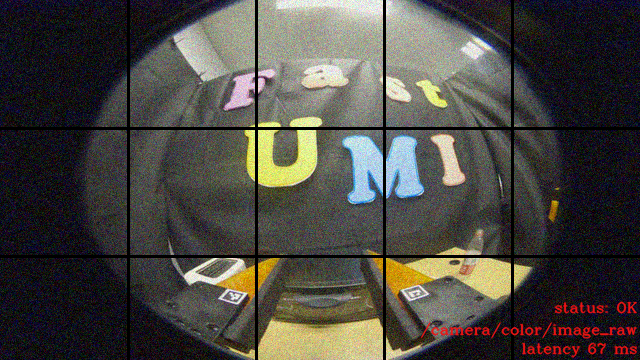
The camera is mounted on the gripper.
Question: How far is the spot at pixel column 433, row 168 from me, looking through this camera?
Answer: 25.4 inches

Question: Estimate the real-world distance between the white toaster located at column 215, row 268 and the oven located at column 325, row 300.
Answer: 14.4 inches

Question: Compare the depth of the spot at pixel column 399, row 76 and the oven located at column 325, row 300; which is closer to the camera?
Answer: The oven located at column 325, row 300

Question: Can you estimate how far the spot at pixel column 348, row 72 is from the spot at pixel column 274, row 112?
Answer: 21.6 inches

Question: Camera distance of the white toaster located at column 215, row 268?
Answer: 14.0 inches

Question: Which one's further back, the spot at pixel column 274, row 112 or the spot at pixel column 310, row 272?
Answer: The spot at pixel column 274, row 112

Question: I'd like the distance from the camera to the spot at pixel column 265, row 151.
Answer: 25.5 inches

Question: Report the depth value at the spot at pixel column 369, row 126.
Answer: 26.8 inches

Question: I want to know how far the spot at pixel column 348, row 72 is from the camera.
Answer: 29.5 inches

